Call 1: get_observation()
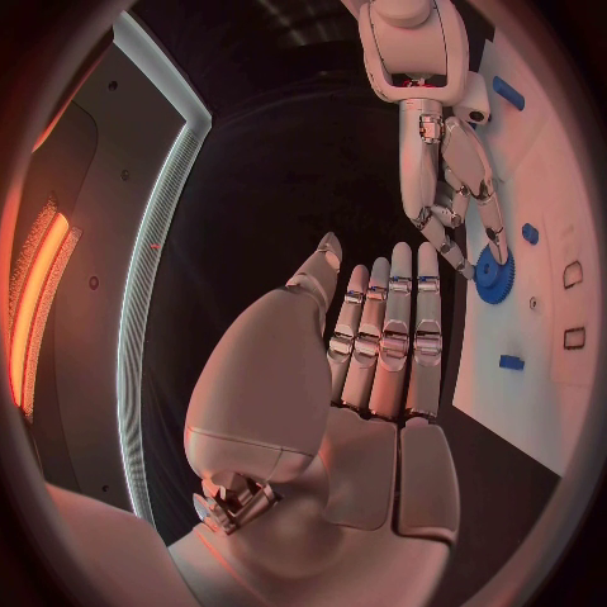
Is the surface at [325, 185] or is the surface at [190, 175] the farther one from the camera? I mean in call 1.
surface at [190, 175]

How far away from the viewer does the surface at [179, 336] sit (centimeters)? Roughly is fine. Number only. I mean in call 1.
80

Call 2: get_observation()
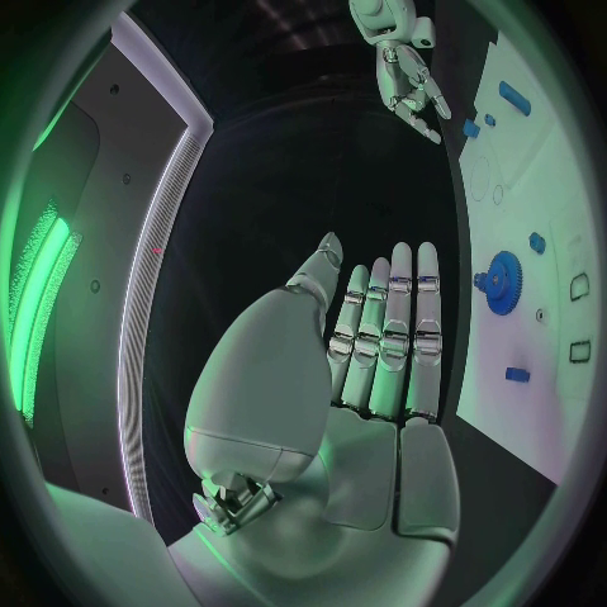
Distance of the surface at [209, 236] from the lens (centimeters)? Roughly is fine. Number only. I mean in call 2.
85

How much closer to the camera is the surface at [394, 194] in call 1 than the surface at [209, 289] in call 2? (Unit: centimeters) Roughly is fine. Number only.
27

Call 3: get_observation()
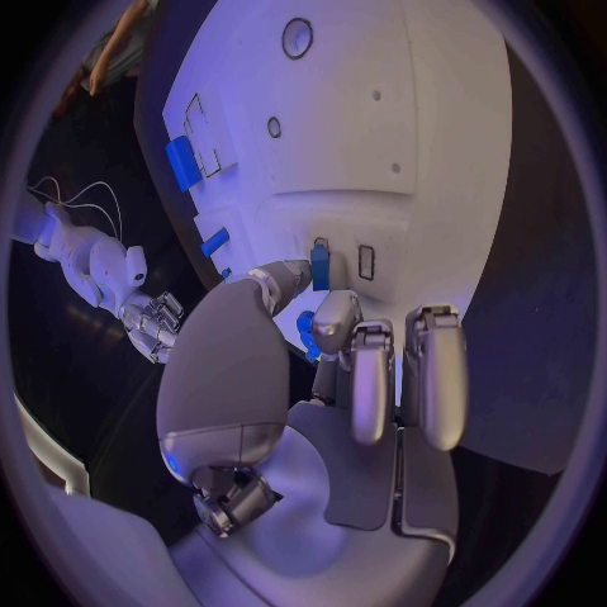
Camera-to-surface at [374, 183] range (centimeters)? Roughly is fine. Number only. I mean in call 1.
53

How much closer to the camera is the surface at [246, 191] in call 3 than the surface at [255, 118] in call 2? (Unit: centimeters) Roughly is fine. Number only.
82

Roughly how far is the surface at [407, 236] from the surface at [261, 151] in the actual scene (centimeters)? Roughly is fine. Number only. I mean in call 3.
11

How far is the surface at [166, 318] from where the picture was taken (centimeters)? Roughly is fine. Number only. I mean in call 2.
90

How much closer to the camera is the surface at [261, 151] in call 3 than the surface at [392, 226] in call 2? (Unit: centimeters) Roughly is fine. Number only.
37

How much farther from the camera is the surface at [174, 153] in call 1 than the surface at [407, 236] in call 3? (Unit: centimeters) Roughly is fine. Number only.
94

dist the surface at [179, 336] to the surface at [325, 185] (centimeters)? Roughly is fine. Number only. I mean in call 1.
93

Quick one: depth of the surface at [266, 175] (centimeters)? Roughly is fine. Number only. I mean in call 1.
74

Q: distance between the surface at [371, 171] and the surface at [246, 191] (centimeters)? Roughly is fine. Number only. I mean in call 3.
13

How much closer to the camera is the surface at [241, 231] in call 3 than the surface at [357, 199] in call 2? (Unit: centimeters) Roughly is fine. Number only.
35

